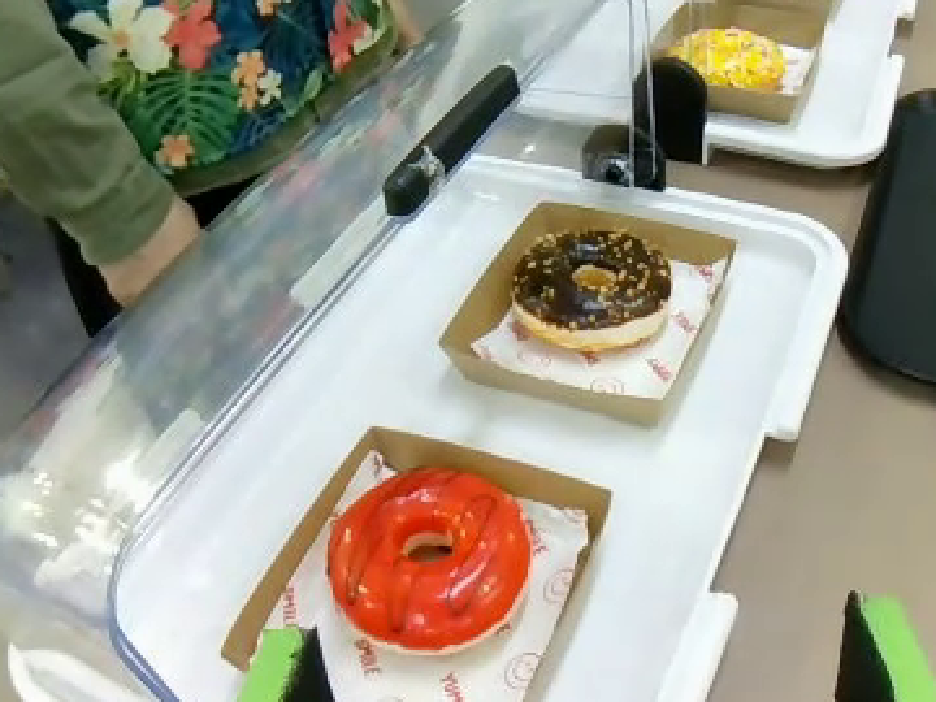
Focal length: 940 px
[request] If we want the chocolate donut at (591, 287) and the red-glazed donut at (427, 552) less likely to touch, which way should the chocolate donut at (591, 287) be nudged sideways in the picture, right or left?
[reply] right
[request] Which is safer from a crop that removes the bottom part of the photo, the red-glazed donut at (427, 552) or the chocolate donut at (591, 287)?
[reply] the chocolate donut
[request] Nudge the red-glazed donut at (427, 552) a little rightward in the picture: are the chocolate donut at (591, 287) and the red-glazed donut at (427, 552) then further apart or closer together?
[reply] closer together
